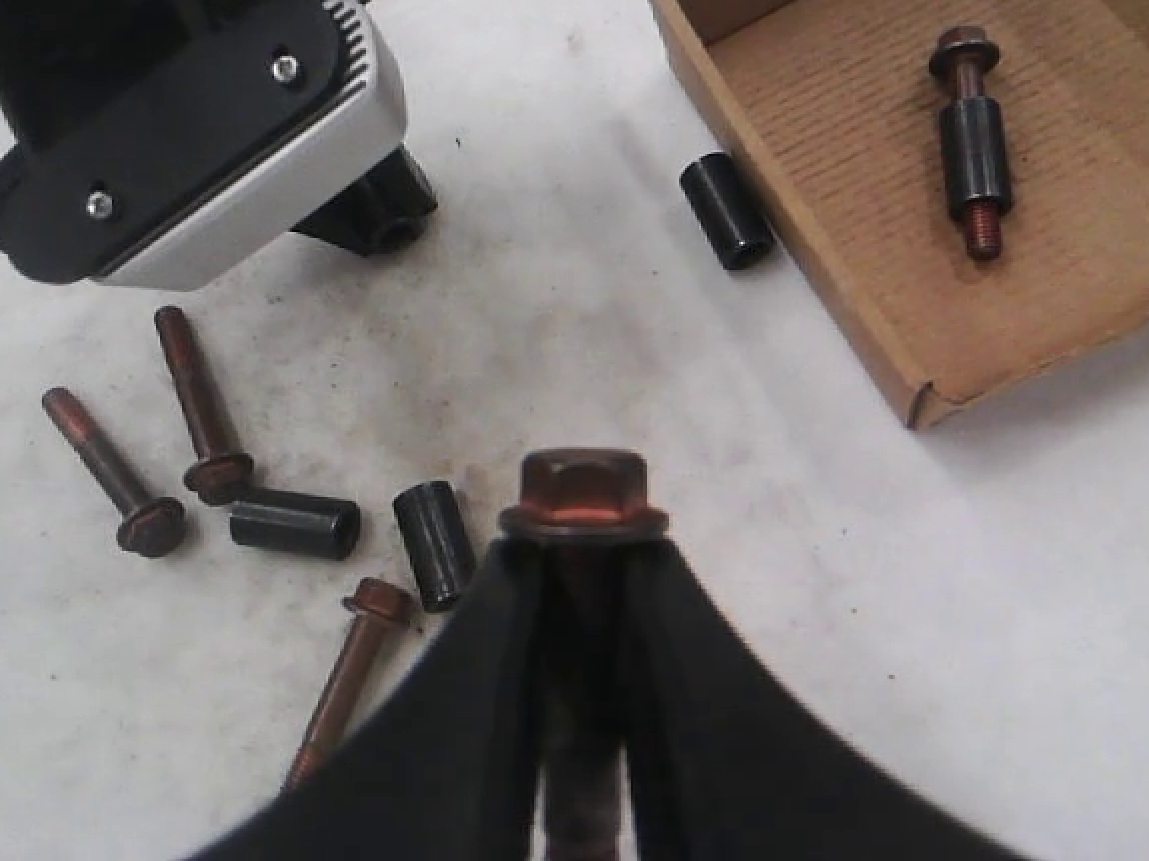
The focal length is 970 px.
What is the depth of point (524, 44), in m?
0.355
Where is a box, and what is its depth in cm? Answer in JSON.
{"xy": [804, 22], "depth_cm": 33.5}
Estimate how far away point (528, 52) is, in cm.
35.3
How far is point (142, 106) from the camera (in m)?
0.191
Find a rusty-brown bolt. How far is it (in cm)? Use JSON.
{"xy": [380, 606], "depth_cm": 27.6}
